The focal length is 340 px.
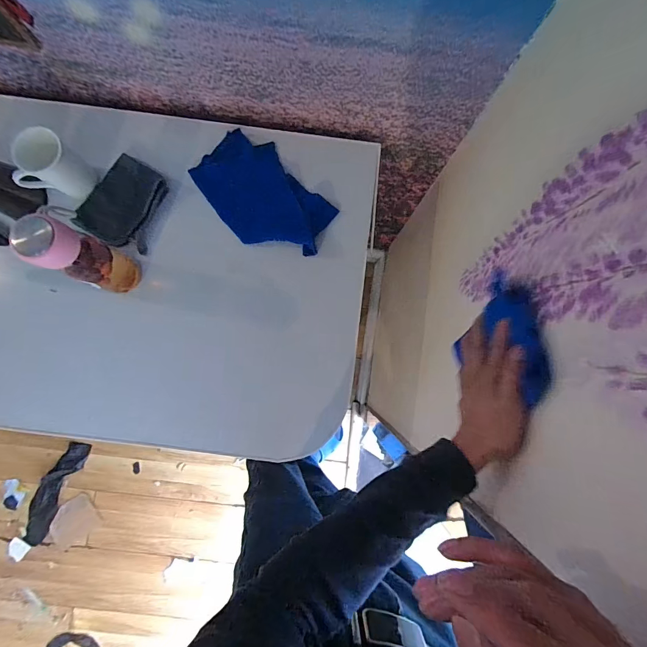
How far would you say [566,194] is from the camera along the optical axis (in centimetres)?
33.2

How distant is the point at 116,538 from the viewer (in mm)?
1181

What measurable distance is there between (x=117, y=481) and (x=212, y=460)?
32.3 centimetres

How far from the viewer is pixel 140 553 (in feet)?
3.86

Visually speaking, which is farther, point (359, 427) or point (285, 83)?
point (359, 427)

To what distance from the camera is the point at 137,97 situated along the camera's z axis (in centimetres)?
61.7

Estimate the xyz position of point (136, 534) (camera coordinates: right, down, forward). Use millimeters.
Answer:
(-639, 722, 1180)

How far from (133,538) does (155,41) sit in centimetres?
139.0

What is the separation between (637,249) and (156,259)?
622 mm

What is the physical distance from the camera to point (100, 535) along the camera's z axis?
1.17 meters

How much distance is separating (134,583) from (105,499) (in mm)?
296

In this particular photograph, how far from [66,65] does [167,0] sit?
241mm

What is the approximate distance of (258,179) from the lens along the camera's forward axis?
2.032ft

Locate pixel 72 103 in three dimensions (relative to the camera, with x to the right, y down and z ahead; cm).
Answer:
(-45.8, -40.0, 62.8)

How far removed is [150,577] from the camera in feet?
3.85

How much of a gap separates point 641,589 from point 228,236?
630 millimetres

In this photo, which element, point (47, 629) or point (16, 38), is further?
point (47, 629)

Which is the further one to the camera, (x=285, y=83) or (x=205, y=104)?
(x=205, y=104)

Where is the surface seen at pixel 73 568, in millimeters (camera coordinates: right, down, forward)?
(-835, 817, 1151)

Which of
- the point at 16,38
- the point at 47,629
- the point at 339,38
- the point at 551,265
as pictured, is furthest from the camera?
the point at 47,629

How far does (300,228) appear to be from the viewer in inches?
24.03

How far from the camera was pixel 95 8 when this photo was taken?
46.0cm

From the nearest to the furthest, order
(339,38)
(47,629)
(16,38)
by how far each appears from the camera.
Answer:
1. (339,38)
2. (16,38)
3. (47,629)
